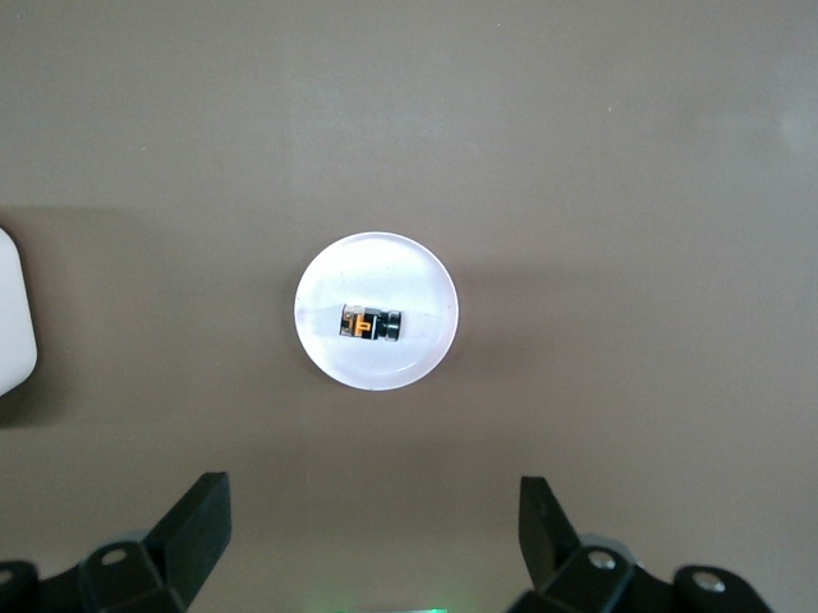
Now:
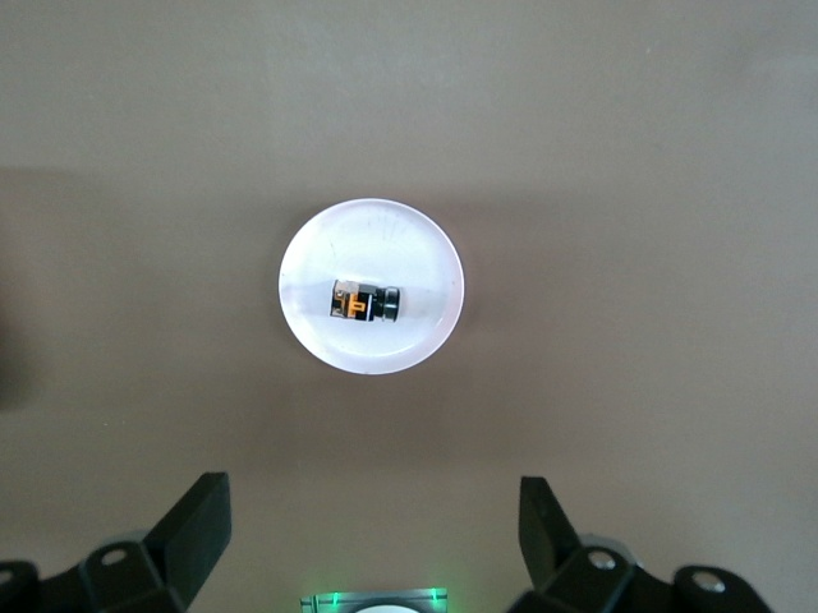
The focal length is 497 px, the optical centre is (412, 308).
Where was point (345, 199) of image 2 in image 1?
[354, 233]
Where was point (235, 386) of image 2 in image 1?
[251, 403]
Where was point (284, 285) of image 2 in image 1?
[299, 308]
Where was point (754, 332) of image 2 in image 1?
[725, 352]
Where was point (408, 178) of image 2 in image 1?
[408, 214]
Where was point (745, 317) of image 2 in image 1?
[715, 338]
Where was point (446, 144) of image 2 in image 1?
[441, 186]
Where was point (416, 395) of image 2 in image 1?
[416, 412]
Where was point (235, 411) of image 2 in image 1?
[250, 427]
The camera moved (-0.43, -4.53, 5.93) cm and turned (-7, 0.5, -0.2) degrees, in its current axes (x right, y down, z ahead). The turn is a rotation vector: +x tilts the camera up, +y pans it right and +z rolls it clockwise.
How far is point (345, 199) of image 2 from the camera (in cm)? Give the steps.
Same point in image 1: (354, 233)
Lens distortion: small
With the camera's turn undone = (354, 233) rotated by (7, -0.5, 0.2) degrees = (348, 169)
Parallax in y = 169 - 199 = -30 px
Pixels from centre = 169 - 308 = -139 px
Depth = (focal length * move down - pixels from centre * move ahead) / parallax = (497 * (-4.53) - (-139) * 5.93) / (-30) = (-2251.41 - (-824.27)) / (-30) = -1427.14 / (-30) = 47.6 cm
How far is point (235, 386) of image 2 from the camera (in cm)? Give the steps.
Same point in image 1: (251, 403)
Lens distortion: small
With the camera's turn undone = (251, 403) rotated by (7, -0.5, 0.2) degrees = (249, 341)
Parallax in y = 341 - 386 = -45 px
Pixels from centre = 341 - 308 = 33 px
Depth = (focal length * move down - pixels from centre * move ahead) / parallax = (497 * (-4.53) - 33 * 5.93) / (-45) = (-2251.41 - 195.69) / (-45) = -2447.1 / (-45) = 54.4 cm
